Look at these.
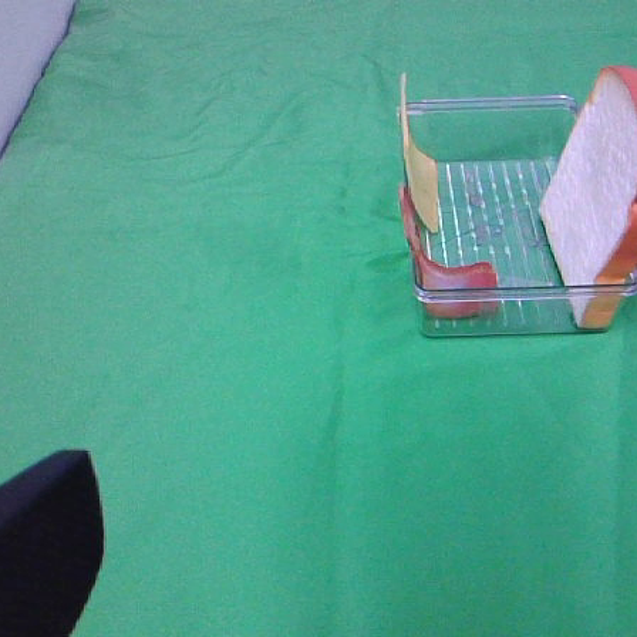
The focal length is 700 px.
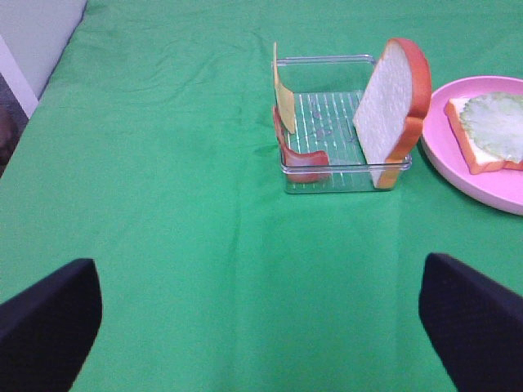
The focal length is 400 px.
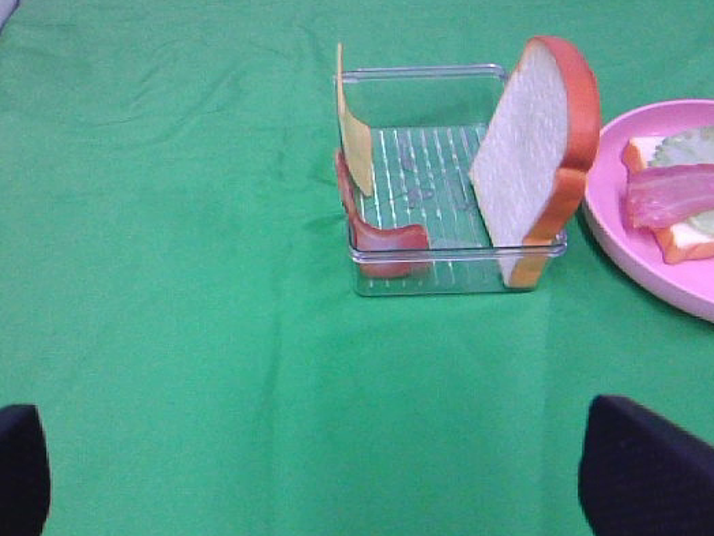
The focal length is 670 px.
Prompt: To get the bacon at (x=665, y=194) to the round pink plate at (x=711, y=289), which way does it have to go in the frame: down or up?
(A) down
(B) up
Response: (A)

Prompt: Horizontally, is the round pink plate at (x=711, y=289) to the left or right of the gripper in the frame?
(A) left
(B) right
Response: (B)

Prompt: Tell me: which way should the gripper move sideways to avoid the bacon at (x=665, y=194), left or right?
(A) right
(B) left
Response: (B)

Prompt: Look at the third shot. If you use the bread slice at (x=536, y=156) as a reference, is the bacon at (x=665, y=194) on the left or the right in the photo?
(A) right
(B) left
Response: (A)

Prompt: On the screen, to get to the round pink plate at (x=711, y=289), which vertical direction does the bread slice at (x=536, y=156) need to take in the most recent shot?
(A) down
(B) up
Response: (A)

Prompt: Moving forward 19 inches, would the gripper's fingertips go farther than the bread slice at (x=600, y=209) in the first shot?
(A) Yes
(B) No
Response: (A)

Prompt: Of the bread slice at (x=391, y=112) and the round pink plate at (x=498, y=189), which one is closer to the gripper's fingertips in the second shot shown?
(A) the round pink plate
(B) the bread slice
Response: (B)

